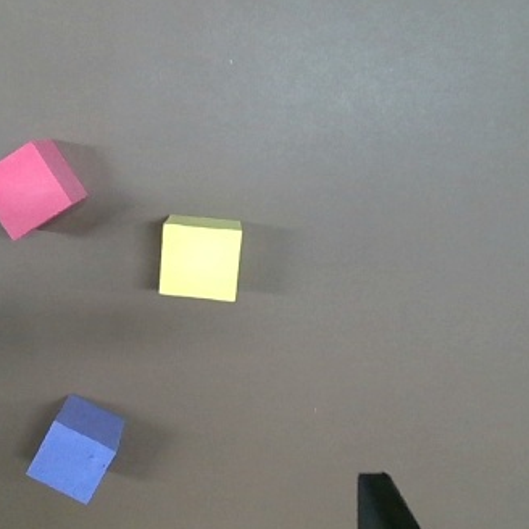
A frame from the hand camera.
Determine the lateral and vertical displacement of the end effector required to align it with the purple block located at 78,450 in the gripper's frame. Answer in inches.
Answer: 4.1 left, 5.9 down
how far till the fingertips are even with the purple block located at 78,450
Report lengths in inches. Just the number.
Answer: 14.1
